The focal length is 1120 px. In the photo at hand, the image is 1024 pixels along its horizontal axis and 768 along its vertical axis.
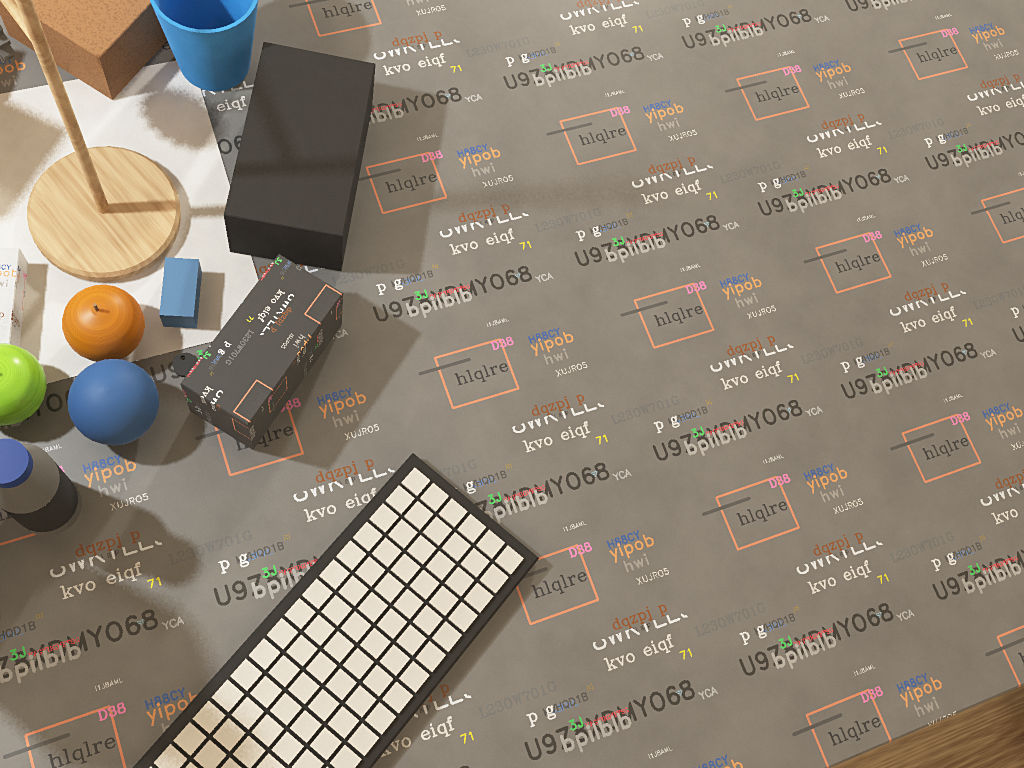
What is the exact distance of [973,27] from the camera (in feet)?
3.75

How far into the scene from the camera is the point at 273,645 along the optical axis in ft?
2.71

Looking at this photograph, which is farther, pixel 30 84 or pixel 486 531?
pixel 30 84

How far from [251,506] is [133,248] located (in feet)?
0.76

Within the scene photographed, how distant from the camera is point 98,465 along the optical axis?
2.825ft

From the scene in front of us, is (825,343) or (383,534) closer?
(383,534)

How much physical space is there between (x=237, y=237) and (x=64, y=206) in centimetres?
14.3

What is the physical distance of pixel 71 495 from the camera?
2.669 ft

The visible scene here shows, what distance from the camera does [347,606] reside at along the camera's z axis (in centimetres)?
84.0

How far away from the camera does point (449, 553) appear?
2.839 ft

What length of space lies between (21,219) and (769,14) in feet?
2.35

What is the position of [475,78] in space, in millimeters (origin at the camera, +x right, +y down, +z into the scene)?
(-33, -279, 1027)

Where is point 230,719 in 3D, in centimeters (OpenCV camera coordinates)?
(-20.2, 24.0, 80.5)

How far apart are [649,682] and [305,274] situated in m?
0.41

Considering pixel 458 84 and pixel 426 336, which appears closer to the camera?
pixel 426 336

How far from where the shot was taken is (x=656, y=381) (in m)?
0.96

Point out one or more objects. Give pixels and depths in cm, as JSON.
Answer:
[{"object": "bottle", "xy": [36, 489], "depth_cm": 74.8}, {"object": "keyboard", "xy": [355, 637], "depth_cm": 83.4}]

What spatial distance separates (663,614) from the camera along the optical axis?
0.89 metres
